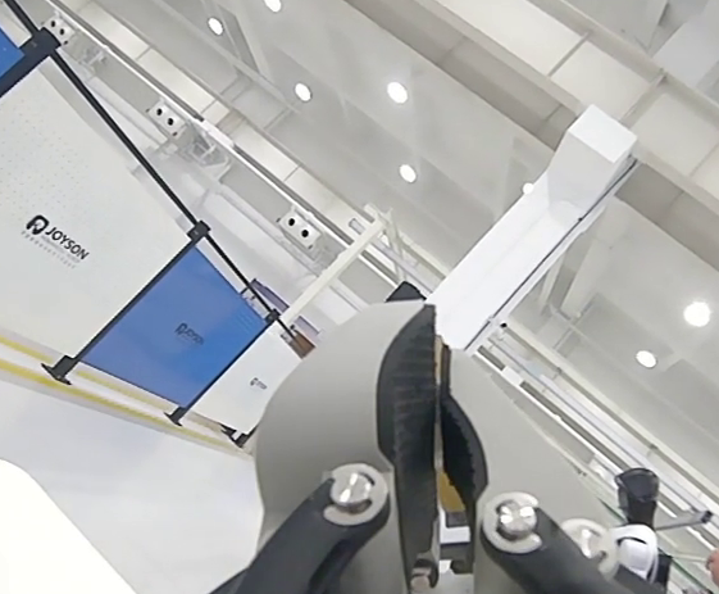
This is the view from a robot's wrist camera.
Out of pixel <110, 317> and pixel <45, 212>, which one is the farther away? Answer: pixel <110, 317>
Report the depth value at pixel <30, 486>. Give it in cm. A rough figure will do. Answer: 66
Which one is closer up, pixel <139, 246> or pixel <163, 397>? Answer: pixel <139, 246>
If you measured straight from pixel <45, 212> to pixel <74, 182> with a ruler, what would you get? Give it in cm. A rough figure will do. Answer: 18
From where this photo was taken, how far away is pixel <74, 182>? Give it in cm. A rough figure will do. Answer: 289
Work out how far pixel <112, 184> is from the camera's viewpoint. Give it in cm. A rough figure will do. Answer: 304
